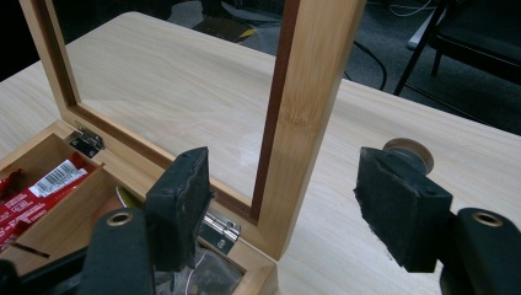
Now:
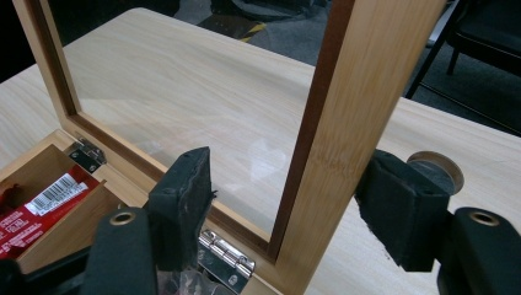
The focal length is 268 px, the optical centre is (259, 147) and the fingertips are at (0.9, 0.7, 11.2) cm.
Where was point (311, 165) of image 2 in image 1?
[280, 126]
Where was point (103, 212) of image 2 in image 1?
[103, 192]
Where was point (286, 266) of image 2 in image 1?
[266, 225]
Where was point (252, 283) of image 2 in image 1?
[238, 245]
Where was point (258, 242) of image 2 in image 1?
[242, 207]
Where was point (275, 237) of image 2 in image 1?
[255, 202]
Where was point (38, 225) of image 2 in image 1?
[42, 205]
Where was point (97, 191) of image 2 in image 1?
[96, 173]
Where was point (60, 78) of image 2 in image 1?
[62, 71]
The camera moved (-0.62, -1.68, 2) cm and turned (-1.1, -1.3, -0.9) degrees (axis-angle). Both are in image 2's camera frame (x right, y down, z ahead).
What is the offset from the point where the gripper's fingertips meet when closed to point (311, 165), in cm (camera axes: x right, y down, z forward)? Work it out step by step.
Match in image 1: (280, 126)
Lens distortion: small
With the camera's turn undone = (280, 126) rotated by (1.1, 1.3, 0.9) degrees = (287, 121)
Disparity in y = 121 − 165 = -44 px
Pixels from centre = 121 − 147 = -26 px
Depth = (focal length × move down − pixels from centre × move ahead) ÷ disparity = (268 × (-1.68) − (-26) × 2) ÷ (-44) = (-450.24 − (-52)) ÷ (-44) = -398.24 ÷ (-44) = 9.1 cm
Right of the camera = (x − centre x) × depth ÷ focal length = (311 − 259) × 9.1 ÷ 268 = 1.8 cm
Down from the camera = (y − centre y) × depth ÷ focal length = (165 − 147) × 9.1 ÷ 268 = 0.6 cm
From the fingertips = (right, down, depth) − fingertips = (1.8, 0.6, 9.1) − (0.9, 0.7, 11.2) = (0.9, -0.1, -2.1) cm
Is that point where the fingertips would close? yes
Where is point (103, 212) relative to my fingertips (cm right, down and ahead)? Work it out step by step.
Match in image 1: (103, 192)
Lens distortion: small
With the camera's turn undone = (103, 192) rotated by (1.1, 1.3, 0.9) degrees = (111, 184)
Disparity in y = 184 − 212 = -28 px
Pixels from centre = 184 − 147 = 37 px
Depth = (focal length × move down − pixels from centre × move ahead) ÷ disparity = (268 × (-1.68) − 37 × 2) ÷ (-28) = (-450.24 − 74) ÷ (-28) = -524.24 ÷ (-28) = 18.7 cm
Right of the camera = (x − centre x) × depth ÷ focal length = (103 − 259) × 18.7 ÷ 268 = -10.9 cm
Down from the camera = (y − centre y) × depth ÷ focal length = (212 − 147) × 18.7 ÷ 268 = 4.5 cm
From the fingertips = (right, down, depth) − fingertips = (-10.9, 4.5, 18.7) − (0.9, 0.7, 11.2) = (-11.8, 3.8, 7.5) cm
Is that point where the fingertips would close? no
